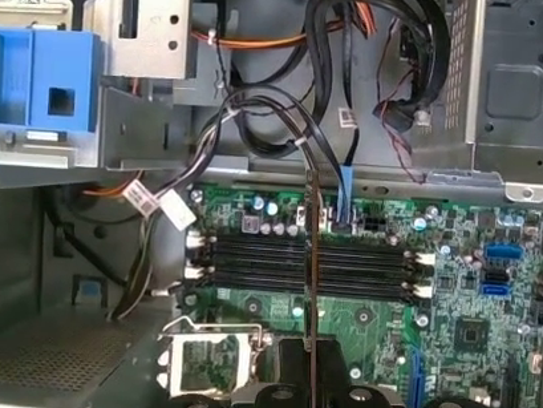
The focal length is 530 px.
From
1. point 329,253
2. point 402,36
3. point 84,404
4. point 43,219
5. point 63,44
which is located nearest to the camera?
point 63,44

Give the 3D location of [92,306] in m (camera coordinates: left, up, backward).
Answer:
(0.128, -0.073, -0.376)

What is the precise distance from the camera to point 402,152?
354 mm

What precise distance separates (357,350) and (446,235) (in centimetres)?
9.7

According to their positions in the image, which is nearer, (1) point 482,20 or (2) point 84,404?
(1) point 482,20

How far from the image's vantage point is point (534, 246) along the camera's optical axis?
1.118 ft

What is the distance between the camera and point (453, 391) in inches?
13.93

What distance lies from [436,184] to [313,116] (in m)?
0.098

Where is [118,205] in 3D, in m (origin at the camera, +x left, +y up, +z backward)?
(0.108, -0.001, -0.371)

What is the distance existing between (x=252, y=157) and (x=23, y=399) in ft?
0.663

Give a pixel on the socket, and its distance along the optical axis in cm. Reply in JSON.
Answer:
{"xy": [206, 360], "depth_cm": 36.6}

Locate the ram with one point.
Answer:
(312, 297)

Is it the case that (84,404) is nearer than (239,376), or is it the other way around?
(84,404)

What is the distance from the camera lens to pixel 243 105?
0.313 metres

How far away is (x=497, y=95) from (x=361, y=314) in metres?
0.174

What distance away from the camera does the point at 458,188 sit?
1.153 ft

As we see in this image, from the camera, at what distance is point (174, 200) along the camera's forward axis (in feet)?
1.077

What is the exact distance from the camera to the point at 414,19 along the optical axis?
244 mm

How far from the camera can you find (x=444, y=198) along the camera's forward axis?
0.351 metres
